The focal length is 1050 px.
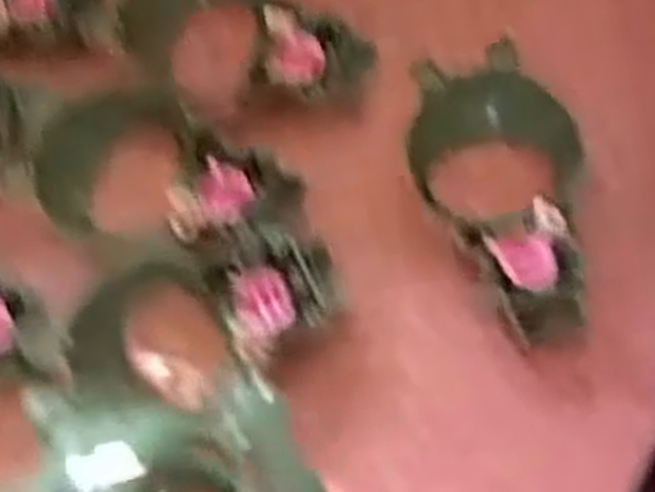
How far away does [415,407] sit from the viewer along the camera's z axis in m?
0.352

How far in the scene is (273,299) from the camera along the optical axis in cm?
35.4

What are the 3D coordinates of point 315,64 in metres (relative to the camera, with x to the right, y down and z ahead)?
(-0.005, -0.068, 0.388)

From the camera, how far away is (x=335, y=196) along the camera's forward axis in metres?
0.367

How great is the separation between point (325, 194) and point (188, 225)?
4.9 cm

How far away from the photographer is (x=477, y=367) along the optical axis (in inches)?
13.95

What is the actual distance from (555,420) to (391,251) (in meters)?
0.078

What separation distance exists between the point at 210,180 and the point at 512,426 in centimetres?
13.1

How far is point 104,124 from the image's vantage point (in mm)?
375

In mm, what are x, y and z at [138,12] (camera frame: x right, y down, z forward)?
(-71, -88, 389)

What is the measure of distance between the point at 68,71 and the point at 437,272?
153mm

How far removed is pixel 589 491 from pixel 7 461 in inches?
7.62

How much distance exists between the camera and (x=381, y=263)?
36.3 centimetres

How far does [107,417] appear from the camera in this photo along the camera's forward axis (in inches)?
10.13

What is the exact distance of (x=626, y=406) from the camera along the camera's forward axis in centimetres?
34.6

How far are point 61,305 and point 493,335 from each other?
0.501 ft

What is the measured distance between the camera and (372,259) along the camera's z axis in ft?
1.191

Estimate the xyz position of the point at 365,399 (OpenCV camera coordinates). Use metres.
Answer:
(0.012, 0.051, 0.353)
